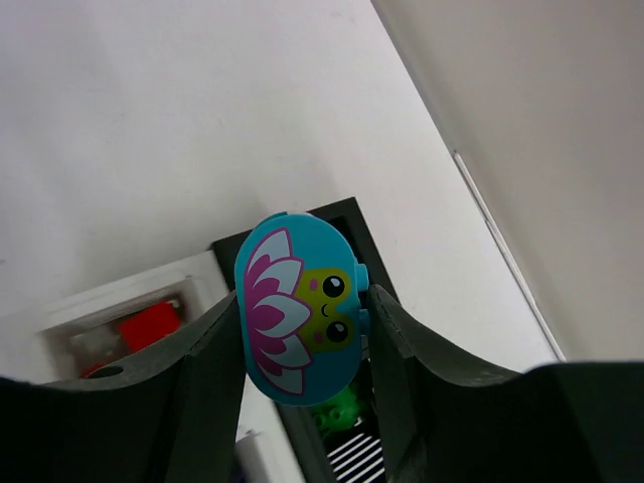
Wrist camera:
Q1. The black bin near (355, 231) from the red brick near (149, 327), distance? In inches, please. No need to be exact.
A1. 6

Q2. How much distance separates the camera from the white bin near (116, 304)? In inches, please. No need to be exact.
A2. 8

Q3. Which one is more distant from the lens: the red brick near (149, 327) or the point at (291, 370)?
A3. red brick near (149, 327)

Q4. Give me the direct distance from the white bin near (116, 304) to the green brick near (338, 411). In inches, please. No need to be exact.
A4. 7

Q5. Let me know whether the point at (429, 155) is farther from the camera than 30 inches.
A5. no

